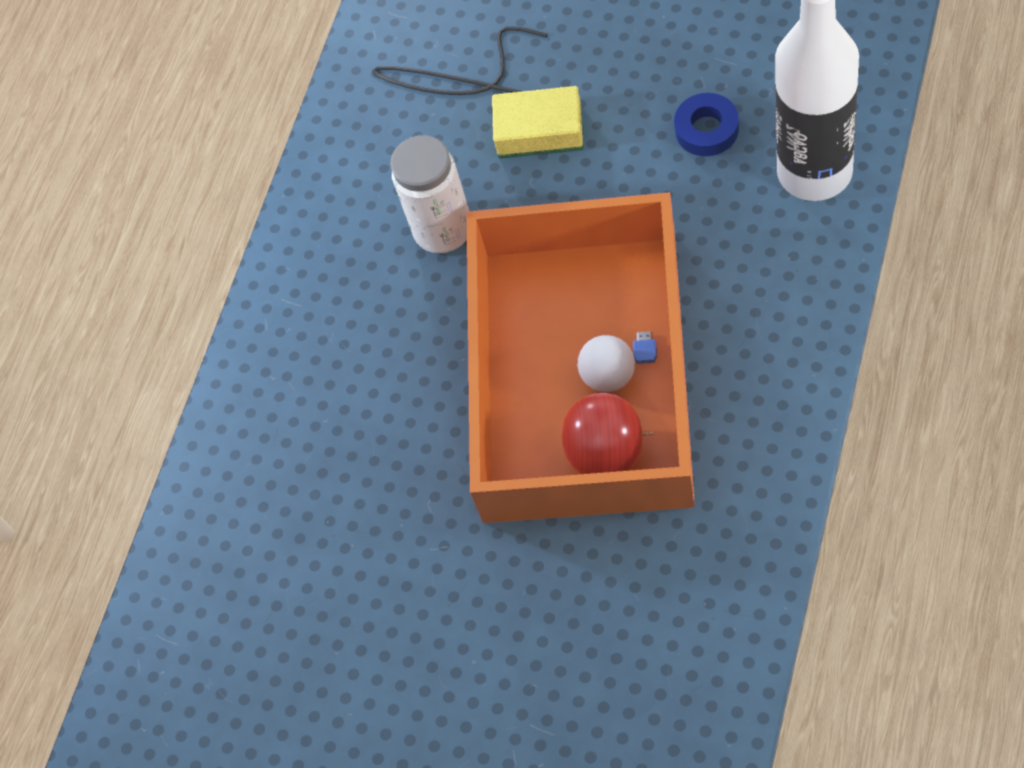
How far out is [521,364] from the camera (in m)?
1.751

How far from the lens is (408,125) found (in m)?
1.902

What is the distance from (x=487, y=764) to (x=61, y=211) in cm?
180.3

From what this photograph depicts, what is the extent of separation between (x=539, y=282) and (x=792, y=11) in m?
0.415

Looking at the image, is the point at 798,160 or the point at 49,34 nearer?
the point at 798,160

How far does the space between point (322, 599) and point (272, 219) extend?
1.414 ft

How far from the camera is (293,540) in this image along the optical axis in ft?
5.594

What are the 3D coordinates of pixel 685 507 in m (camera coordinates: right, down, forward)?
(0.162, 0.115, 1.661)

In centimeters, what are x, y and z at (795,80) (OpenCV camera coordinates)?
(25.9, -27.7, 162.7)

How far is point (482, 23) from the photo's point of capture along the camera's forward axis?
1.948 m

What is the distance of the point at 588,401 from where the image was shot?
64.59 inches

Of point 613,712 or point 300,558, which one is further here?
point 300,558

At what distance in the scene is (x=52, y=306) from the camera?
118.22 inches

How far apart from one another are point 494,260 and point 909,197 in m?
1.254

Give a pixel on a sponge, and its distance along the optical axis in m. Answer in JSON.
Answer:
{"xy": [537, 122], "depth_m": 1.837}

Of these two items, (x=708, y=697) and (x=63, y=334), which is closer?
(x=708, y=697)

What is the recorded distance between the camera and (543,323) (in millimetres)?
1768

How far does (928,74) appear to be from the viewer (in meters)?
2.962
